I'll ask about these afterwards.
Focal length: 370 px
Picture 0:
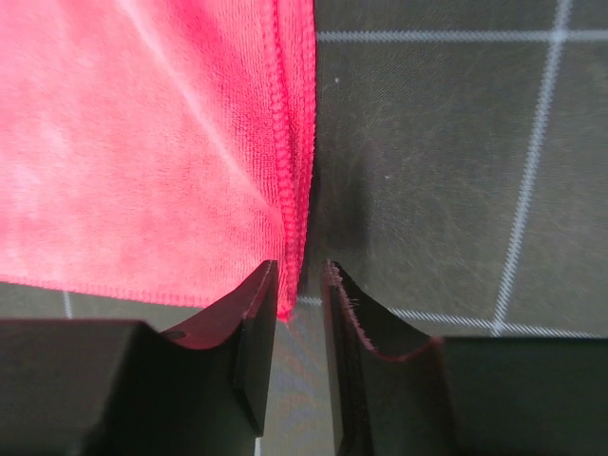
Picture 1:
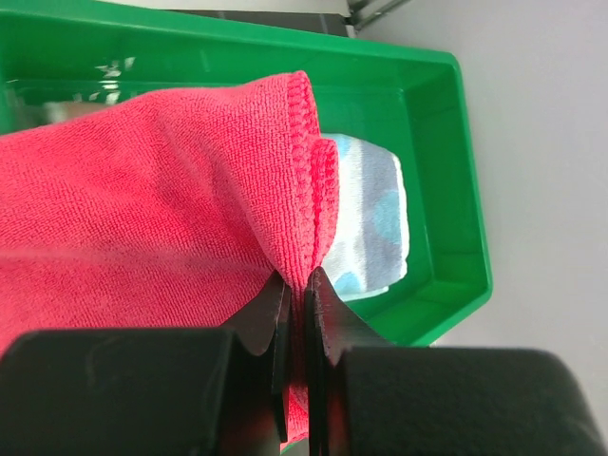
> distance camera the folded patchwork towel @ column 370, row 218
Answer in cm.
32 cm
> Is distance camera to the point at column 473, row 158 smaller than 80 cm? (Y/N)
Y
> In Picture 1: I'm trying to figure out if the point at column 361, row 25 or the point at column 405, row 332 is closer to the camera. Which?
the point at column 405, row 332
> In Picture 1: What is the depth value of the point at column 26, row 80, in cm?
19 cm
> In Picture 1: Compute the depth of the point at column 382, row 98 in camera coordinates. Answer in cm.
38 cm
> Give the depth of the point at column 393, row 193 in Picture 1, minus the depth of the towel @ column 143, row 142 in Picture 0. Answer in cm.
16 cm
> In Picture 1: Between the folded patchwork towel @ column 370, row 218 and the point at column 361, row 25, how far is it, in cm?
22 cm
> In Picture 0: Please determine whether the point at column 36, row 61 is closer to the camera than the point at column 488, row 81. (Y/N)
N
